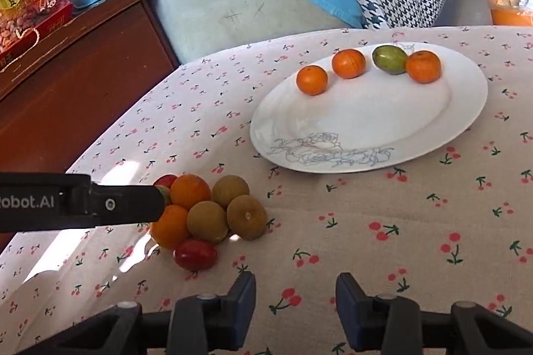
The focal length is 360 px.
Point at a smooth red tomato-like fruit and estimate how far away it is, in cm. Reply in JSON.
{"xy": [195, 253], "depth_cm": 22.5}
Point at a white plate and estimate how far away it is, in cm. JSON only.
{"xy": [376, 119], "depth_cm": 27.9}
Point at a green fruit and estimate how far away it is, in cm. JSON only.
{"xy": [390, 58], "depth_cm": 30.8}
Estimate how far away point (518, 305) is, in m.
0.142
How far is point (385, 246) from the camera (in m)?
0.197
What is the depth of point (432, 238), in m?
0.189
